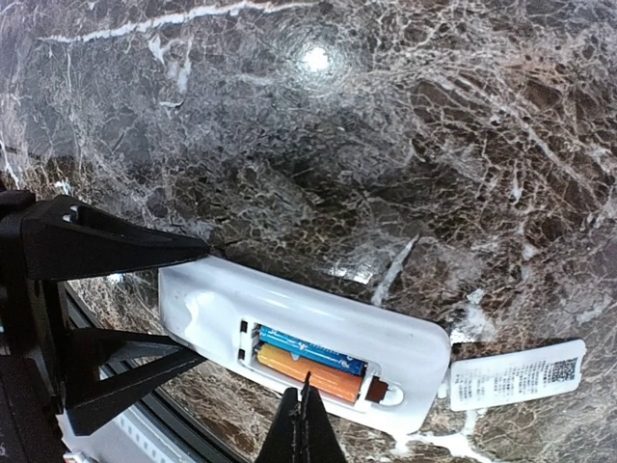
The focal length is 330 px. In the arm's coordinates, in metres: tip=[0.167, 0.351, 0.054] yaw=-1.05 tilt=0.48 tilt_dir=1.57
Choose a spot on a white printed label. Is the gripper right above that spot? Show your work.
White printed label: pixel (545, 371)
Going straight down, the gripper lands at: (326, 363)
Gap right in the image ≈ 0.085 m
Gap up in the image ≈ -0.003 m
Image right, in the arm's axes = (cos(yaw), sin(yaw)) = (cos(-1.05), sin(-1.05)) = (0.498, -0.867)
Image up, in the arm's axes = (-sin(yaw), cos(yaw)) = (0.867, 0.498)
Move = gap right * image right + gap up * image up = 0.085 * (0.498, -0.867) + (-0.003) * (0.867, 0.498) = (0.040, -0.075) m
Goal = tip + move = (0.167, 0.351) + (0.040, -0.075) = (0.207, 0.276) m
Distance to move = sqrt(0.040^2 + (-0.075)^2) = 0.085 m
Lined up (within 0.02 m)? 0.085 >= 0.02, so no
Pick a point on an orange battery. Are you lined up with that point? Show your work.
Orange battery: pixel (343, 385)
Going straight down, the gripper lands at: (326, 363)
Gap right in the image ≈ 0.007 m
Gap up in the image ≈ -0.008 m
Image right, in the arm's axes = (cos(yaw), sin(yaw)) = (cos(-1.05), sin(-1.05)) = (0.498, -0.867)
Image up, in the arm's axes = (-sin(yaw), cos(yaw)) = (0.867, 0.498)
Move = gap right * image right + gap up * image up = 0.007 * (0.498, -0.867) + (-0.008) * (0.867, 0.498) = (-0.003, -0.010) m
Goal = tip + move = (0.167, 0.351) + (-0.003, -0.010) = (0.164, 0.341) m
Distance to move = sqrt((-0.003)^2 + (-0.010)^2) = 0.010 m
Lined up (within 0.02 m)? 0.010 < 0.02, so yes
